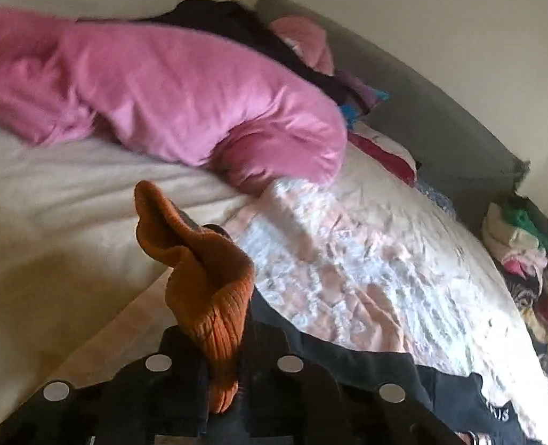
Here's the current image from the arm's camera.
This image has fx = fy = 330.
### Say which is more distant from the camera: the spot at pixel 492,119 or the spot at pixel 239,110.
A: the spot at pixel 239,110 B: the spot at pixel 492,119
B: the spot at pixel 492,119

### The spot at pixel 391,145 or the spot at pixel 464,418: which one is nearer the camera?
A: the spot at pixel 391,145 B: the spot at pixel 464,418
B: the spot at pixel 464,418

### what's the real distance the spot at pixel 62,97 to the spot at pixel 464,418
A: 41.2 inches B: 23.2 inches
B: 23.2 inches

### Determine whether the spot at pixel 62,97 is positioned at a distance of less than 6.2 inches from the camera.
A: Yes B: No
B: No

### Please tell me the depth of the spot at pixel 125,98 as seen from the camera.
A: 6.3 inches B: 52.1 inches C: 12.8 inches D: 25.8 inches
C: 12.8 inches

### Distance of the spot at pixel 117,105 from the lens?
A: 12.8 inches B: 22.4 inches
A: 12.8 inches

